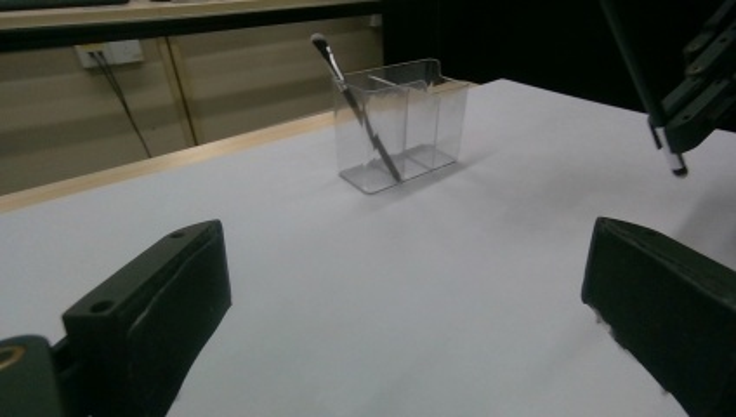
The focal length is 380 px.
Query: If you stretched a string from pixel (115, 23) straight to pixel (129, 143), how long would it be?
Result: Pixel (115, 23) and pixel (129, 143) are 54.6cm apart.
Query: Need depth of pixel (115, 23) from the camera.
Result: From the viewpoint of this photo, pixel (115, 23) is 86.5cm away.
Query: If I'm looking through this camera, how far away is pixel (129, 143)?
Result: Pixel (129, 143) is at a depth of 130.7cm.
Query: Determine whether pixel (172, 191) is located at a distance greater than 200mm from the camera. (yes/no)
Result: yes
